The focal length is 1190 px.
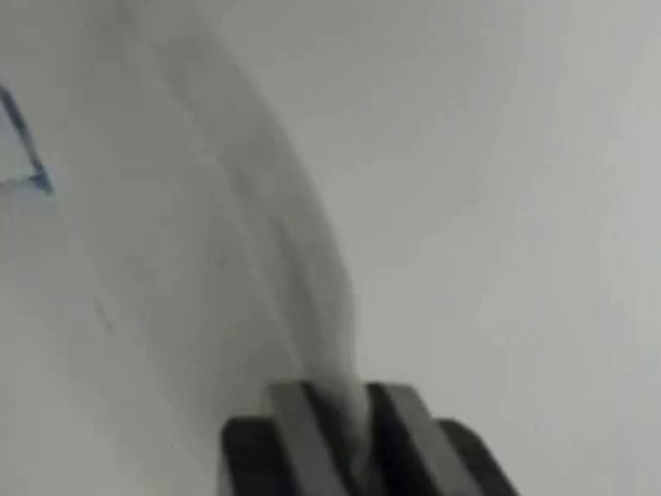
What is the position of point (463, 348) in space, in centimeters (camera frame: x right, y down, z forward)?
(4.0, 3.2, 38.5)

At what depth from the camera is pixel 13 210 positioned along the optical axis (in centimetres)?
28.4

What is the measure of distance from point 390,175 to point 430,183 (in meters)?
0.014

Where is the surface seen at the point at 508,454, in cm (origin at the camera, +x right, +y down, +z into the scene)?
(6.0, 7.2, 42.0)

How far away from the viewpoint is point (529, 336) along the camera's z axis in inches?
15.58

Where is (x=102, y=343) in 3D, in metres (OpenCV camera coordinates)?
(-0.061, 0.025, 0.313)

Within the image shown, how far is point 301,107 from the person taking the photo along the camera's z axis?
315 mm

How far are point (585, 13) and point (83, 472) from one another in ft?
0.616

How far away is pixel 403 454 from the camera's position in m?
0.148

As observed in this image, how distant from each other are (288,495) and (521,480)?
29.9 centimetres

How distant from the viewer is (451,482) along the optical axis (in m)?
0.141

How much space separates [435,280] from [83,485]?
0.399 ft

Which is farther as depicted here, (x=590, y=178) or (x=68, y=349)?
(x=590, y=178)

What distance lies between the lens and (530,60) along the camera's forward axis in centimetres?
34.4

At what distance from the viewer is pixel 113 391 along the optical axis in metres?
0.319

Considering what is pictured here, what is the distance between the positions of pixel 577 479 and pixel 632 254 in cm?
9.1

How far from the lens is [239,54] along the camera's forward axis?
299 millimetres

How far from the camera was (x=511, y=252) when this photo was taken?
0.375 meters

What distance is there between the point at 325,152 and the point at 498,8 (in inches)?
2.30

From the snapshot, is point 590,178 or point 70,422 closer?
point 70,422
